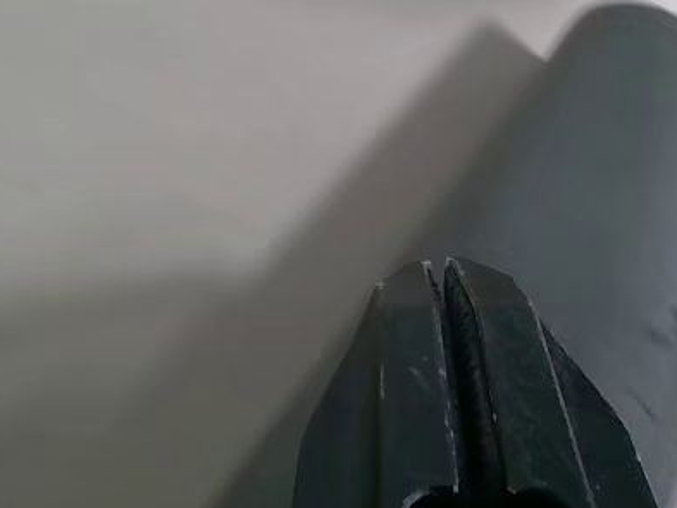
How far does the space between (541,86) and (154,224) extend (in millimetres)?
96

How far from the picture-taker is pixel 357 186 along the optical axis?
0.460 ft

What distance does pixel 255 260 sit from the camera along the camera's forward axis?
0.419 feet

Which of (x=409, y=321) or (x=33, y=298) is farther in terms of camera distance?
(x=33, y=298)

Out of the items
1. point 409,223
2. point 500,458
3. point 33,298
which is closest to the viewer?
point 500,458

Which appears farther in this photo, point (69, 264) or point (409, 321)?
point (69, 264)

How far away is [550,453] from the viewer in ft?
0.197

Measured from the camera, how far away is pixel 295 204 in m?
0.134

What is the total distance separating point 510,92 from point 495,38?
15 millimetres

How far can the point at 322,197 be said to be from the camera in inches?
5.38

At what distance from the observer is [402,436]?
61 millimetres

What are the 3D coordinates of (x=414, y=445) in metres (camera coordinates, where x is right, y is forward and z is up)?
(0.007, 0.061, -0.017)

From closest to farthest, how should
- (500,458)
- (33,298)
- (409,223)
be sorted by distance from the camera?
(500,458) < (33,298) < (409,223)

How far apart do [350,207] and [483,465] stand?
8.3cm

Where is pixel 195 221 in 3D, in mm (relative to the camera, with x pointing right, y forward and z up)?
(-26, 125, 6)

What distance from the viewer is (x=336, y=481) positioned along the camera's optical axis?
0.061 m

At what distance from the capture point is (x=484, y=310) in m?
0.075

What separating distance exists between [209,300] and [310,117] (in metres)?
0.044

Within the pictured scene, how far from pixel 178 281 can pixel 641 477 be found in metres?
0.083

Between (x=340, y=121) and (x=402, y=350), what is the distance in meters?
0.082

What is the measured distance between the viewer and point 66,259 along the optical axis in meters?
0.114

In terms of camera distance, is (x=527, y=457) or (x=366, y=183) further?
(x=366, y=183)

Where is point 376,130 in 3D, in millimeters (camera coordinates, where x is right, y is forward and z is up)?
(8, 146, 27)
